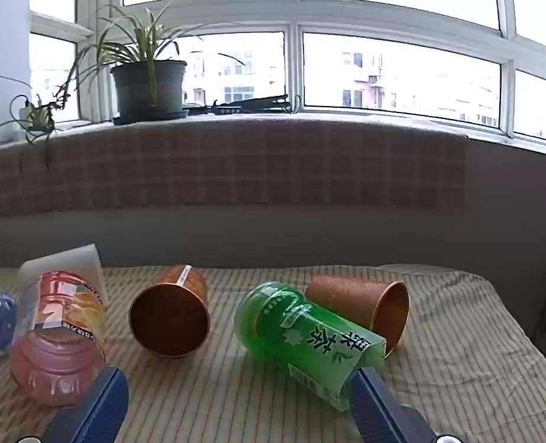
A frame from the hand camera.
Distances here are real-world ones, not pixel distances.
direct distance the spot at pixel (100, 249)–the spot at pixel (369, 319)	48.4 cm
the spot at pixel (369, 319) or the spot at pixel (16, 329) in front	the spot at pixel (16, 329)
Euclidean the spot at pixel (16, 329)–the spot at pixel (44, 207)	41.8 cm
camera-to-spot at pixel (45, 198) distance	55.6 cm
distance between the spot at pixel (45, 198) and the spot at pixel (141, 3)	95.3 cm
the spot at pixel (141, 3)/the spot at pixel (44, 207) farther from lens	the spot at pixel (141, 3)
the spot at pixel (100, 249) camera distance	58.3 cm
